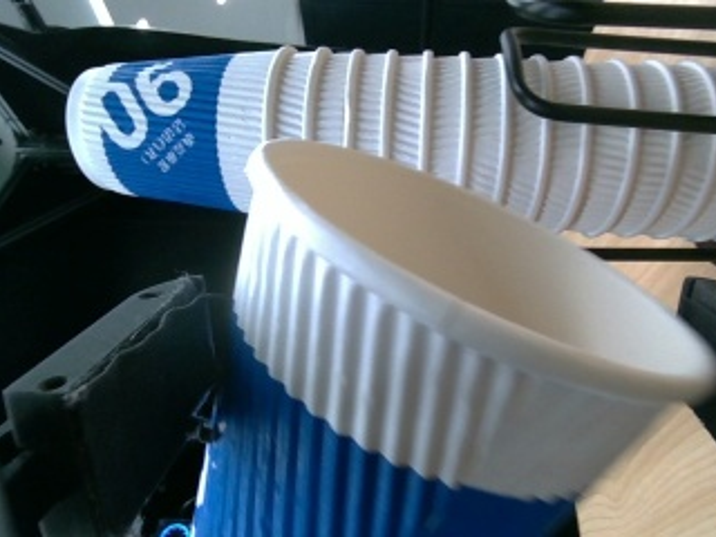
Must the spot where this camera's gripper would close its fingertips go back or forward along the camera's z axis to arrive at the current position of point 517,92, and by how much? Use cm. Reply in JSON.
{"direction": "forward", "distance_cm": 6.2}

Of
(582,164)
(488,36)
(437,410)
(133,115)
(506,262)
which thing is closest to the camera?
(437,410)

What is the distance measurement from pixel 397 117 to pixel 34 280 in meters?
1.48

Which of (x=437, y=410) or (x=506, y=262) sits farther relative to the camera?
(x=506, y=262)

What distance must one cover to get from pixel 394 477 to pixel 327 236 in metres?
0.04

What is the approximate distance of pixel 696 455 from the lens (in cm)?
25.0

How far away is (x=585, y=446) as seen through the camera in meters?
0.07

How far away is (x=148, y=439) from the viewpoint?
7.5cm

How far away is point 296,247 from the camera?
0.218ft

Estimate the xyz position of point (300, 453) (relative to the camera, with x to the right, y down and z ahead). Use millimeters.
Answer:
(-8, 28, 74)

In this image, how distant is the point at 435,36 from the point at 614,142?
125.4 centimetres

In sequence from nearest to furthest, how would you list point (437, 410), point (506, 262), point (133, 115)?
1. point (437, 410)
2. point (506, 262)
3. point (133, 115)

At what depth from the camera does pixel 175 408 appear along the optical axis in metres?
0.08

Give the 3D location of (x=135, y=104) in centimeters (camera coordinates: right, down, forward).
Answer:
(-9.1, -6.8, 20.7)

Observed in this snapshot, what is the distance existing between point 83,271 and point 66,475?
1.56 meters

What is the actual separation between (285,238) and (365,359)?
2.0 centimetres

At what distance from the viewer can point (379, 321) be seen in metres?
0.06

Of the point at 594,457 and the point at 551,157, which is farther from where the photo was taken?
the point at 551,157

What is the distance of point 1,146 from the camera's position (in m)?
1.37

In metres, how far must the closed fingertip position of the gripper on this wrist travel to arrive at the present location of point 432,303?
0.05

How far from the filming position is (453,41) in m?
1.31

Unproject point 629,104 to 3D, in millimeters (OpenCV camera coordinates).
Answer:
(104, -63, 178)

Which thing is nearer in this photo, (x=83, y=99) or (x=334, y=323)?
(x=334, y=323)

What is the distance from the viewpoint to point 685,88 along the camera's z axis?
0.18 metres

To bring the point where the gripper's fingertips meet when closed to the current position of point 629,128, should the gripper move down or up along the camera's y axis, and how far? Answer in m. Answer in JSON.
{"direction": "up", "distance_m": 0.060}

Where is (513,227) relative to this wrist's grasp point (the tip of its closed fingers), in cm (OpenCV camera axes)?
(2.5, -1.8, 2.2)

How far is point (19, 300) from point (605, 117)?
1.54 meters
